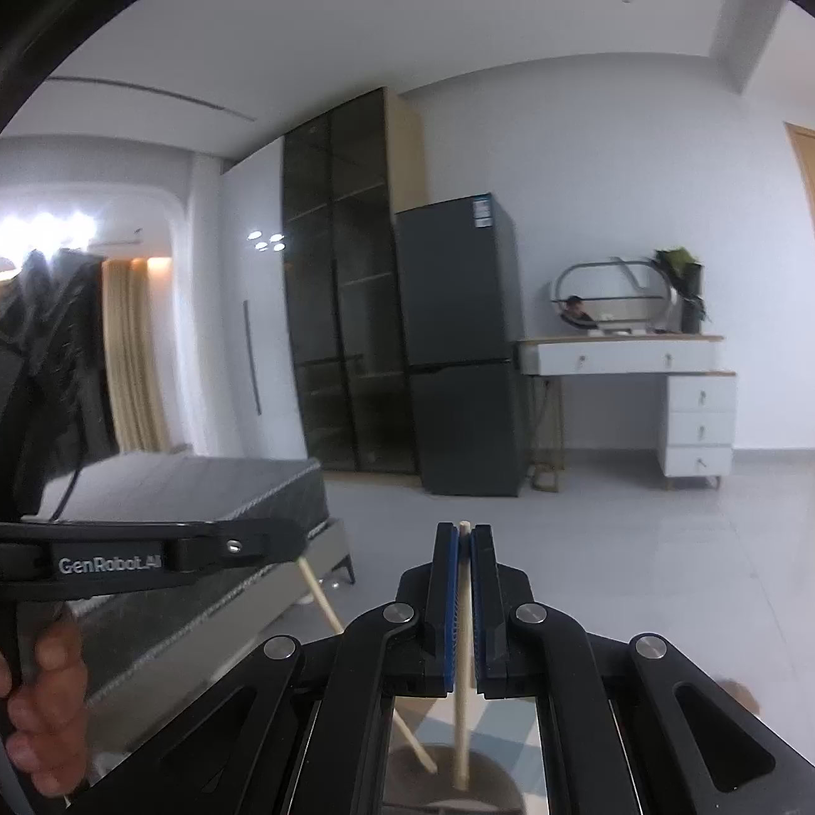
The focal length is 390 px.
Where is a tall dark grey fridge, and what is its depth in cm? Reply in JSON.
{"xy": [459, 287], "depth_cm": 161.9}
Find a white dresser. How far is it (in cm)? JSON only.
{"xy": [699, 409], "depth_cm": 148.4}
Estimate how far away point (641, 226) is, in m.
1.73
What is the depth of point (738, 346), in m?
1.72
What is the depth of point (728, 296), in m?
1.67
